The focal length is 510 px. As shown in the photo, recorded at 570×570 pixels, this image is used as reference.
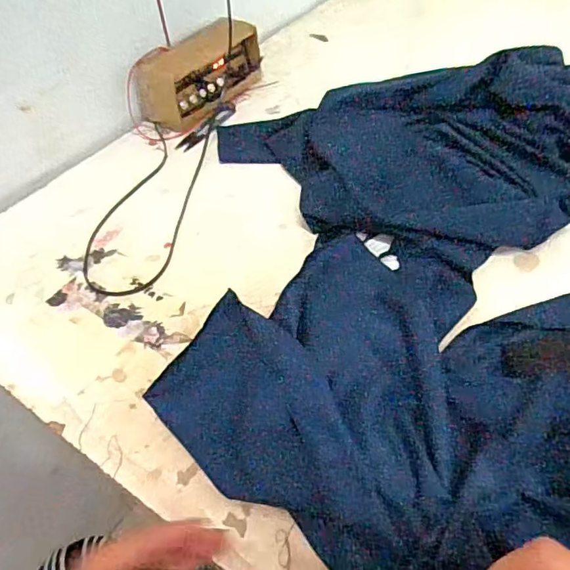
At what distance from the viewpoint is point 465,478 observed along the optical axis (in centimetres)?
33.4

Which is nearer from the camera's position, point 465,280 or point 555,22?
point 465,280

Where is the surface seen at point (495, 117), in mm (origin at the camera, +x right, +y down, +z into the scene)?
(230, -183, 562)

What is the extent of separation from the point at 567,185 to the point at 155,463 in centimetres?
46.2

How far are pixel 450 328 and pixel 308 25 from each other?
658 mm

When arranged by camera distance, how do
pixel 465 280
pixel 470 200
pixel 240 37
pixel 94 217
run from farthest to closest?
pixel 240 37, pixel 94 217, pixel 470 200, pixel 465 280

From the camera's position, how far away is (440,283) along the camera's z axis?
470 millimetres

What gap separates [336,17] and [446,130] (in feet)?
1.471

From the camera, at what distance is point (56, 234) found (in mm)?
562

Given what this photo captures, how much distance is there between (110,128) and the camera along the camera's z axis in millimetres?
734

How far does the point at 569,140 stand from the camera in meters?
0.529

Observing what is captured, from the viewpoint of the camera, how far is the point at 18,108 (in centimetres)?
61.5

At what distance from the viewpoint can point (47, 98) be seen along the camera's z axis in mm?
641

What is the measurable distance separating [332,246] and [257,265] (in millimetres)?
80

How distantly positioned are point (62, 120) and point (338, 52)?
433mm

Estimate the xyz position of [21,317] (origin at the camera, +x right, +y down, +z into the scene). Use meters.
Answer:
(-0.257, 0.032, 0.501)

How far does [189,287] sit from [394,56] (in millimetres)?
546

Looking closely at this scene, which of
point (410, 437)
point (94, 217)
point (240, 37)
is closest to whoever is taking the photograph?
point (410, 437)

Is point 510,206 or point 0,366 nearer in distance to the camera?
point 0,366

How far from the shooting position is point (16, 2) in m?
0.586

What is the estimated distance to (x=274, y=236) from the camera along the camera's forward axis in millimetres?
547

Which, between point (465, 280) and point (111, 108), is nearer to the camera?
point (465, 280)

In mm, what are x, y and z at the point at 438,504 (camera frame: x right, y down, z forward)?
(97, 139, 326)
